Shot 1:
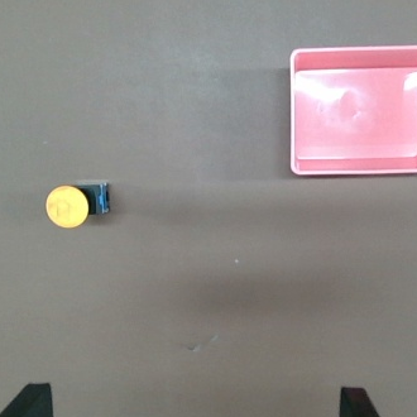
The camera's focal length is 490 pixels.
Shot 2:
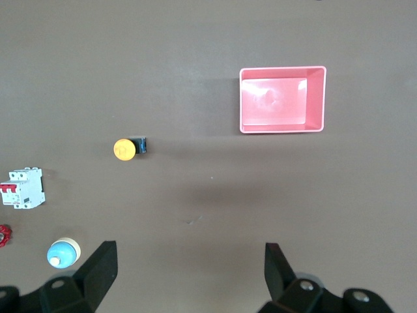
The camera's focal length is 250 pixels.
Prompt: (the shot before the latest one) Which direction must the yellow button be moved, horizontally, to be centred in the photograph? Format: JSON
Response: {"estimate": "right"}

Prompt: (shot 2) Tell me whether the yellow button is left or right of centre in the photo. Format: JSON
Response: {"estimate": "left"}

